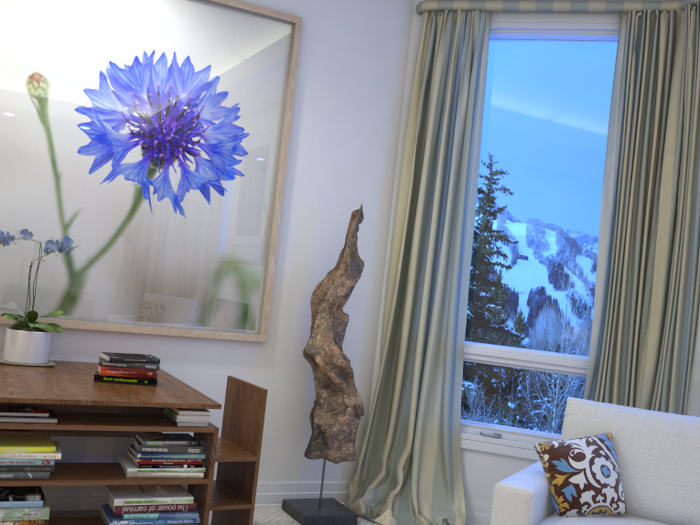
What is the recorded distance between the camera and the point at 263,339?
11.8ft

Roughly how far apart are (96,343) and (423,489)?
1.58 meters

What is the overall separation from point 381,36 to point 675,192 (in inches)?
59.5

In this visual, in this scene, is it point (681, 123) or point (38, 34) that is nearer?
point (38, 34)

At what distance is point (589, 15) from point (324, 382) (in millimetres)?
2037

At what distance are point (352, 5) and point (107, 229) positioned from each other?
1537 millimetres

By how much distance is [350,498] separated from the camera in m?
3.74

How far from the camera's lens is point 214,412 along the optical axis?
11.6 ft

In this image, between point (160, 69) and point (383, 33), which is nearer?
point (160, 69)

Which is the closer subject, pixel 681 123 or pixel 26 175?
pixel 26 175

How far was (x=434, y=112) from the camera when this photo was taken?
3780 millimetres

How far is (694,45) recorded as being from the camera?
11.3 ft

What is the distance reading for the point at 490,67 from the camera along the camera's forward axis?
3.88 metres

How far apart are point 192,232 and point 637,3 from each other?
85.6 inches

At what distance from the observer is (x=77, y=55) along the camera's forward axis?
10.6ft

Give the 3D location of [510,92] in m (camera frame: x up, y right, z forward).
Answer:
(0.80, 0.76, 3.85)

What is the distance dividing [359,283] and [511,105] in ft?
3.62

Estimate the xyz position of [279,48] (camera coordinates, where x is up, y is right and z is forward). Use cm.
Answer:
(95, -31, 361)

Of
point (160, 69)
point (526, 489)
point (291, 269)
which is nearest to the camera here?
point (526, 489)

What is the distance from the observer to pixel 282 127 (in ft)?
11.9

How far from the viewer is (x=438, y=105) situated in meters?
3.79

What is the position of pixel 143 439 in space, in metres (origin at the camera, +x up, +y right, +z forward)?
(-0.56, -0.65, 2.55)

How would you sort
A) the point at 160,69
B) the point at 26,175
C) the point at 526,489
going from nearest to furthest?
the point at 526,489 < the point at 26,175 < the point at 160,69
